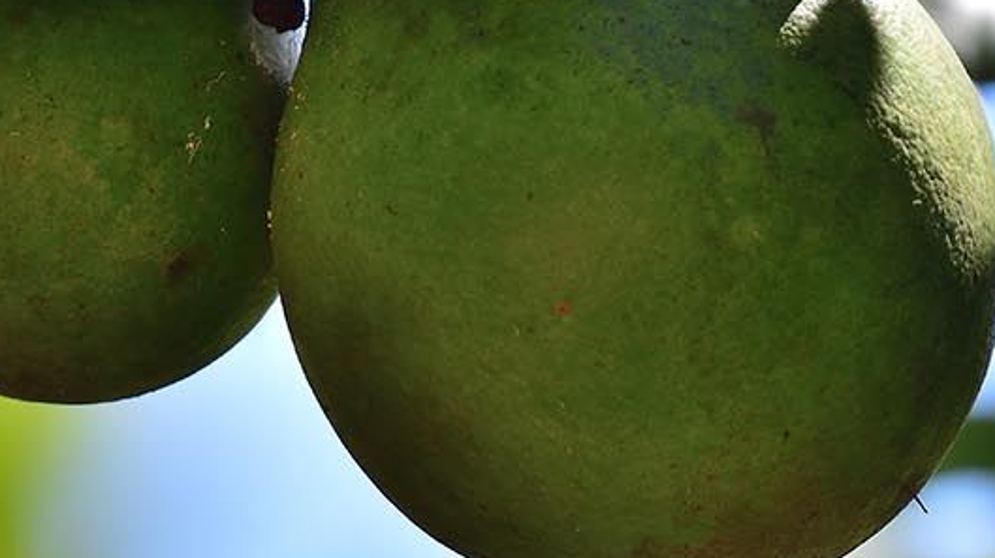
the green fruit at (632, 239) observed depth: 0.381 m.
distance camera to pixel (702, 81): 0.386 m.
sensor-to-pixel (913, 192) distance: 0.388 m.
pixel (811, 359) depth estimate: 0.382 m.
